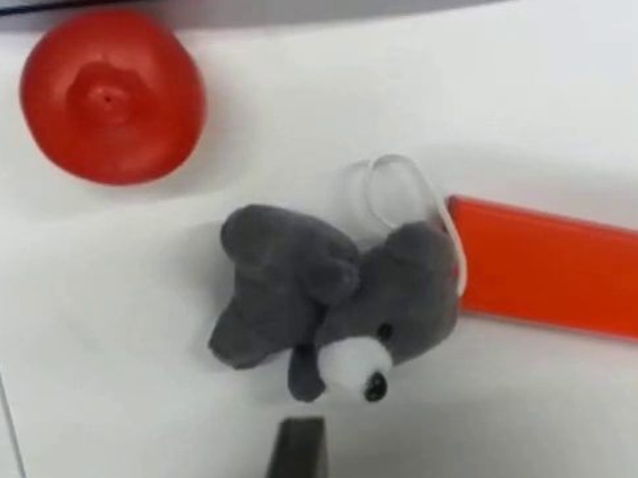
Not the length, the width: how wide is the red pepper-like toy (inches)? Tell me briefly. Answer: Edge to edge, the red pepper-like toy spans 1.5 inches.
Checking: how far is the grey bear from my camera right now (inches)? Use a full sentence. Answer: The camera's distance to the grey bear comes out to 9.4 inches.
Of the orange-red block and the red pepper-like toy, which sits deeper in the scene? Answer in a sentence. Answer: Comparing how far the orange-red block and the red pepper-like toy are from the camera, the farther is the orange-red block.
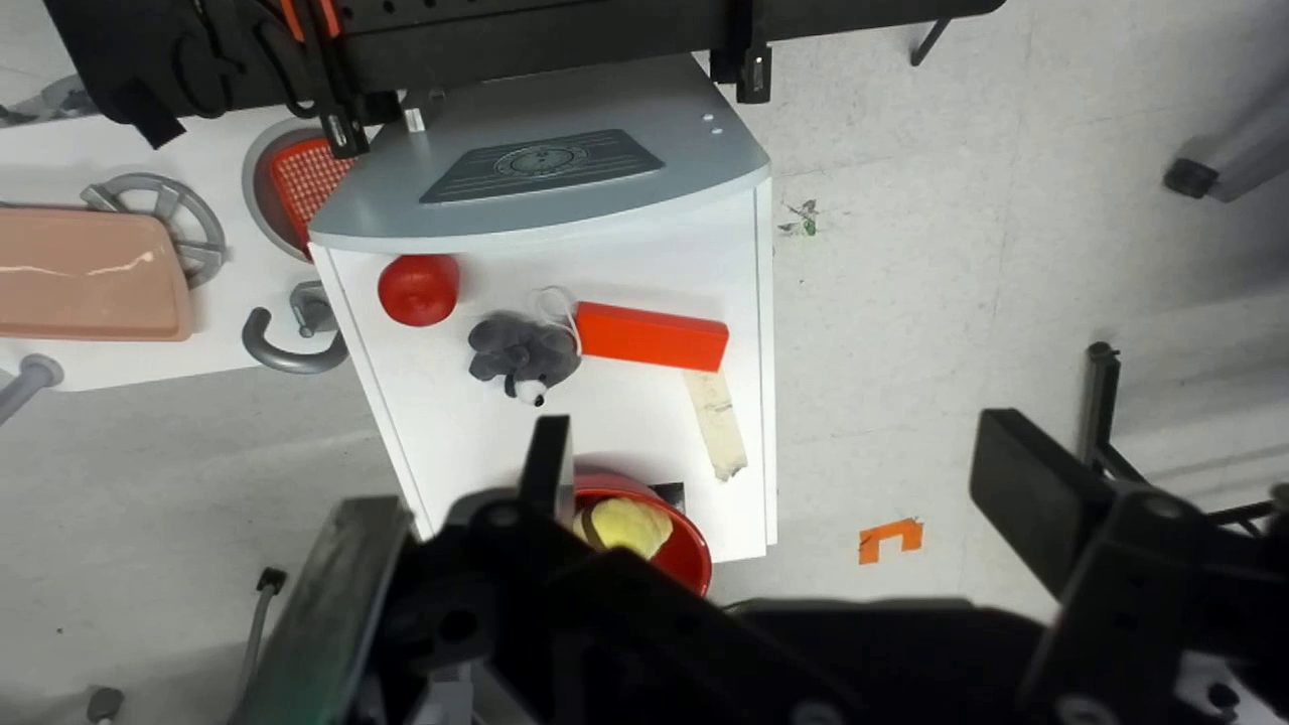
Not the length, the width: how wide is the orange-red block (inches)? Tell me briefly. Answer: Edge to edge, the orange-red block spans 1.2 inches.
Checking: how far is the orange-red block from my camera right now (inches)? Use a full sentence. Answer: The camera's distance to the orange-red block comes out to 17.1 inches.
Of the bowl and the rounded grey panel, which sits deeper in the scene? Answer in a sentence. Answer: Comparing how far the bowl and the rounded grey panel are from the camera, the farther is the bowl.
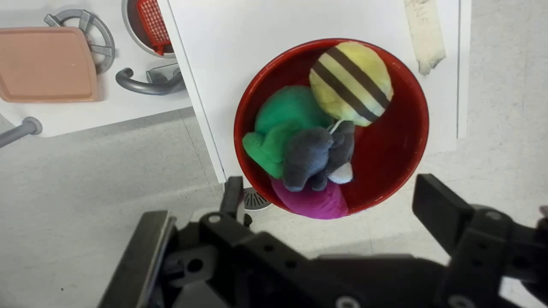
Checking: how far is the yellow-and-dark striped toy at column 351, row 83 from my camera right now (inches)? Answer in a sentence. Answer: The camera's distance to the yellow-and-dark striped toy at column 351, row 83 comes out to 7.8 inches.
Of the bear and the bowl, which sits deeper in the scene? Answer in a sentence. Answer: Comparing how far the bear and the bowl are from the camera, the farther is the bowl.
